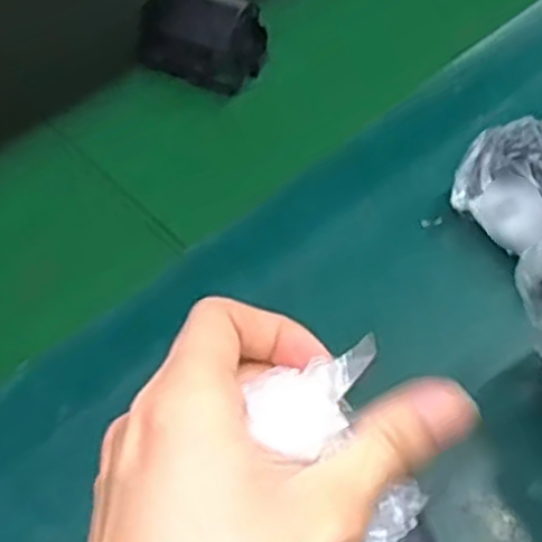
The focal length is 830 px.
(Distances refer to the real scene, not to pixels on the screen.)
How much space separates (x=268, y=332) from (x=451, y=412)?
64 millimetres

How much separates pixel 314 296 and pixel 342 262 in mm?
25

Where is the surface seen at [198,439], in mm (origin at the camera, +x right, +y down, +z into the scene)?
(-19, 45, 220)

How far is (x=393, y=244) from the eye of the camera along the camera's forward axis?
45.4 cm

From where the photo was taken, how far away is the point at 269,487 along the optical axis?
0.220m

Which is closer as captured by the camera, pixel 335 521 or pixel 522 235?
pixel 335 521

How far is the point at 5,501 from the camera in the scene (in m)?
0.375

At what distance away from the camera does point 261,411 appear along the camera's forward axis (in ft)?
0.760

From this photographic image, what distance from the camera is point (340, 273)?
0.448m

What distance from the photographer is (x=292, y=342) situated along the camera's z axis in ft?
0.888

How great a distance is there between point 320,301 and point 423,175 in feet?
0.320

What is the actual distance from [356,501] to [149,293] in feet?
0.711

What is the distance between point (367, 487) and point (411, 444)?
0.86 inches

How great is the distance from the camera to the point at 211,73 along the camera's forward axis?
52.3 cm

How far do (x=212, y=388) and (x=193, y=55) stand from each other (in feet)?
1.076

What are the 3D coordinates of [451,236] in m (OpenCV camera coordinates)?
(0.100, -0.019, 0.453)

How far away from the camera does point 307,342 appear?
0.271 metres

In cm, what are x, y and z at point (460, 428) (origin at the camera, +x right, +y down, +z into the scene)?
(5.9, 4.9, 25.1)

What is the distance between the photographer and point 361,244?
0.454 meters
